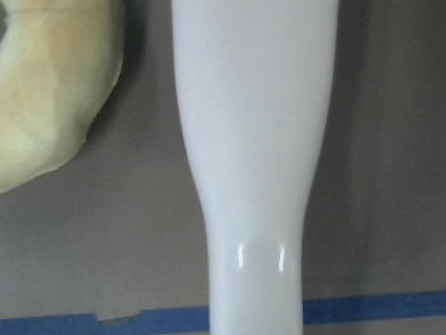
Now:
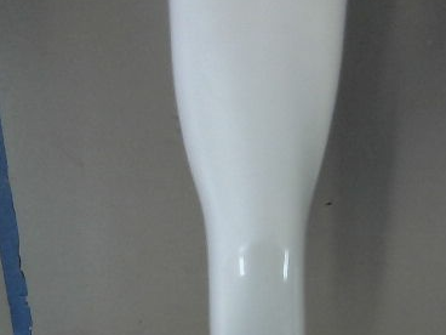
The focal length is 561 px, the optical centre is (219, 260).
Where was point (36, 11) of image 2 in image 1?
out of view
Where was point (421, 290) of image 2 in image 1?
out of view
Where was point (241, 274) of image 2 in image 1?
moved
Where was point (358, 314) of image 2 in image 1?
out of view
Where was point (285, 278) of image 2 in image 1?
moved
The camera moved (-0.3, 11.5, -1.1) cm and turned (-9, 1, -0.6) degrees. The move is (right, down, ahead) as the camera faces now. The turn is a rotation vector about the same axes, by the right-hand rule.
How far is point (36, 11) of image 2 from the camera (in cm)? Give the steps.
Match in image 1: out of view, so can't triangulate
Estimated depth ≈ 22.6 cm
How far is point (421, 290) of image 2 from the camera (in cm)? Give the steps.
Match in image 1: out of view, so can't triangulate
Estimated depth ≈ 29.1 cm
